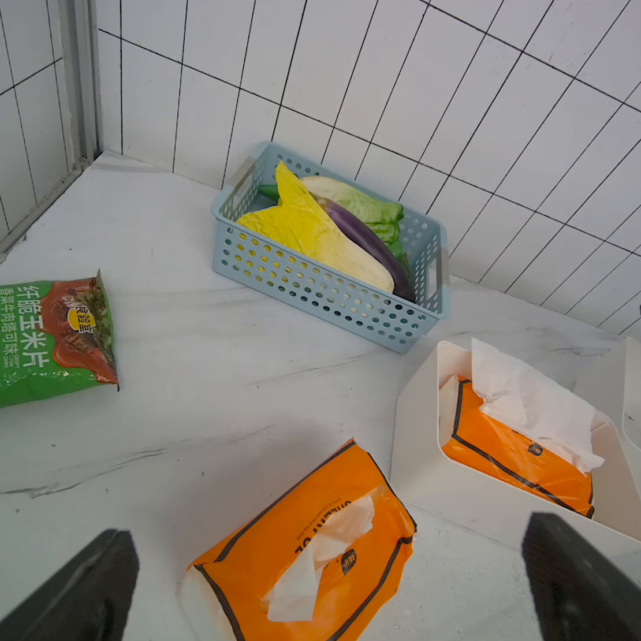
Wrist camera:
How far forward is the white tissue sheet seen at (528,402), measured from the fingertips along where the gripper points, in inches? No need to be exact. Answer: 9 in
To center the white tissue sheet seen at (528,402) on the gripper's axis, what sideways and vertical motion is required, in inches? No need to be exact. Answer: right by 8 in, then down by 5 in
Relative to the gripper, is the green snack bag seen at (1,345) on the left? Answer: yes
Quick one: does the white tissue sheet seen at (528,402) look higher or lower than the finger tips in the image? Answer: higher
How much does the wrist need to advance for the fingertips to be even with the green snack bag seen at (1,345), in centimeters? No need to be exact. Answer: 20 cm
